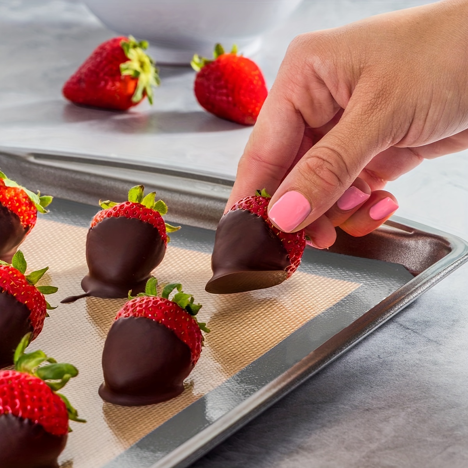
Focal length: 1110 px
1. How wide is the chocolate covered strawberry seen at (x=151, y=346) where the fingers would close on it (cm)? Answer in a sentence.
The width of the chocolate covered strawberry seen at (x=151, y=346) is 3.2 centimetres.
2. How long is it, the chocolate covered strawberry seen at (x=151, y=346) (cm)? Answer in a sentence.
The actual length of the chocolate covered strawberry seen at (x=151, y=346) is close to 4.7 centimetres.
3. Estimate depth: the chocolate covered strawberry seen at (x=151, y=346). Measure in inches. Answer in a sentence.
The estimated depth of the chocolate covered strawberry seen at (x=151, y=346) from the camera is 15.3 inches.
